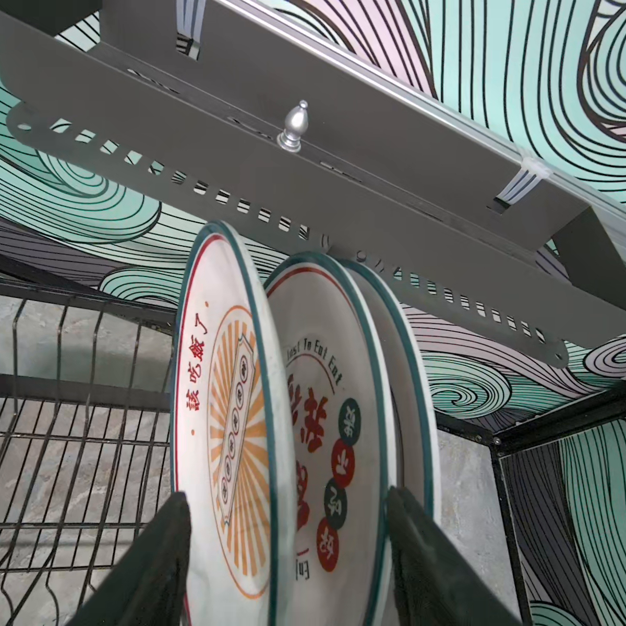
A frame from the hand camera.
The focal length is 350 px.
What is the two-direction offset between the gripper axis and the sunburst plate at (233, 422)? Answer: Shift 0.9 inches left and 0.9 inches down.
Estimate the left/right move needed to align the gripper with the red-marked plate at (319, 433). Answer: My estimate is 0.6 inches right.
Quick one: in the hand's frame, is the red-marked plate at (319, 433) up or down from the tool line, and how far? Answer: Move 0.9 inches down.
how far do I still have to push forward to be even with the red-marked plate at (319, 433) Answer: 1.9 inches forward.
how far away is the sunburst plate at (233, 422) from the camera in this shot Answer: Maybe 6.2 inches.
